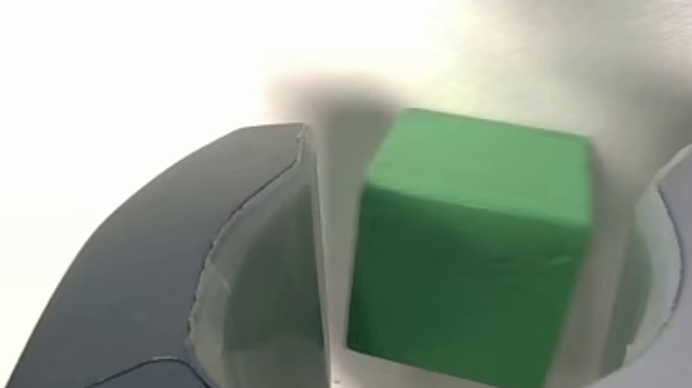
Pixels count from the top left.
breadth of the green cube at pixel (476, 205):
3.9 cm
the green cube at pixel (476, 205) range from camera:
12.3 cm
